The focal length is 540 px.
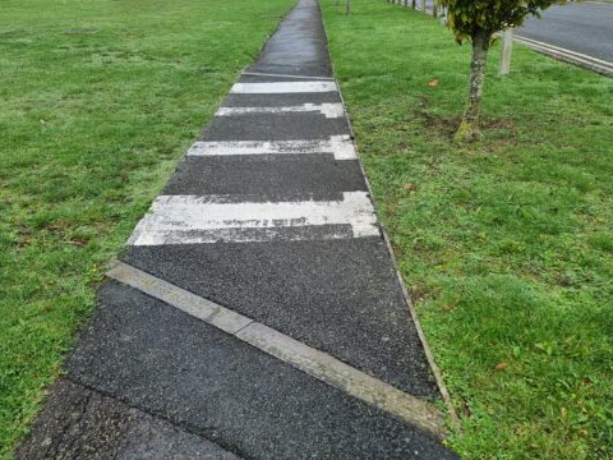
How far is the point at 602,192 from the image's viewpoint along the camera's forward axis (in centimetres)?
507

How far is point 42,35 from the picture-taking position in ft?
54.3

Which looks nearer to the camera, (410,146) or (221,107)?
(410,146)

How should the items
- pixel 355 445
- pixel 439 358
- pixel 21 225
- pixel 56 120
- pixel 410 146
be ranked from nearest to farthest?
pixel 355 445 < pixel 439 358 < pixel 21 225 < pixel 410 146 < pixel 56 120

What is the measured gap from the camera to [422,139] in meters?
6.77

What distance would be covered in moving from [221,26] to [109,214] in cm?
1518

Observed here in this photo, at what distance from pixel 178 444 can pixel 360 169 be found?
3.97m

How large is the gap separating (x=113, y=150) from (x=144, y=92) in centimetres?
329

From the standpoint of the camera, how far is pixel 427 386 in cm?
289

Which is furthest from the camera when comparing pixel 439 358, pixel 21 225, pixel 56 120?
pixel 56 120

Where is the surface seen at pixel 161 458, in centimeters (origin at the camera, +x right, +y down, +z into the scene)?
(-67, 106, 250)

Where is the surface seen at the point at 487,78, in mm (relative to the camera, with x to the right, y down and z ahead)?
(3240, -2713, 9587)

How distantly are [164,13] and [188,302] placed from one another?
23.1 meters

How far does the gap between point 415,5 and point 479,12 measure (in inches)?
758

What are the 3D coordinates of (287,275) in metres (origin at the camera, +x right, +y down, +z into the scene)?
(-0.14, 0.33, 3.96)

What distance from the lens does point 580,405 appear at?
8.78 ft

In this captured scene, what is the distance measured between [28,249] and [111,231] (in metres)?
0.65

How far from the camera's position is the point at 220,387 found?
290 centimetres

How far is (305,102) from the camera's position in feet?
28.8

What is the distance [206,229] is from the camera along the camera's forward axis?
184 inches

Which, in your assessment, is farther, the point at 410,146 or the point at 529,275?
the point at 410,146

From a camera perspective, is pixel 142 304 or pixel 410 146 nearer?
pixel 142 304

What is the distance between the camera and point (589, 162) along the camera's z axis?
5.76 metres
